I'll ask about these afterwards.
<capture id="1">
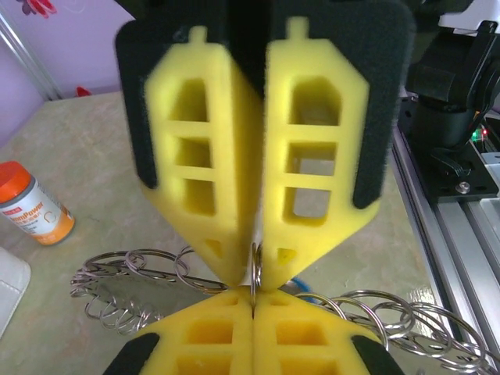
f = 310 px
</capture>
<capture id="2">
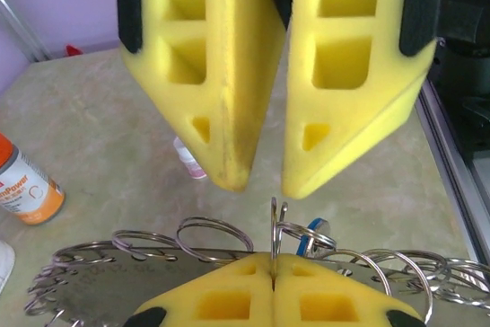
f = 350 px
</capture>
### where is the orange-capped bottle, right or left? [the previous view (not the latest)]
left

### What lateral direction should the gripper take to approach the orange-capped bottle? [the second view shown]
left

